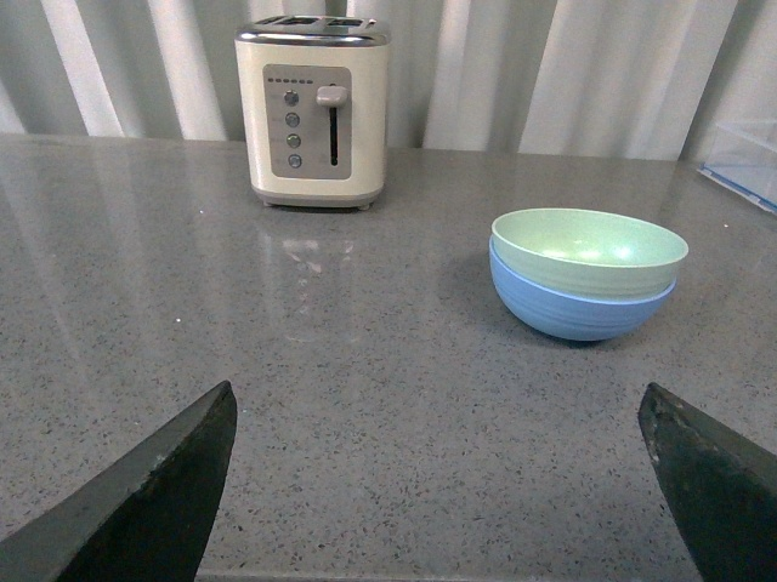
camera-to-blue bowl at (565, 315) distance = 32.1 centimetres
the blue bowl side-to-side offset from the fingertips = right: 10.9 centimetres
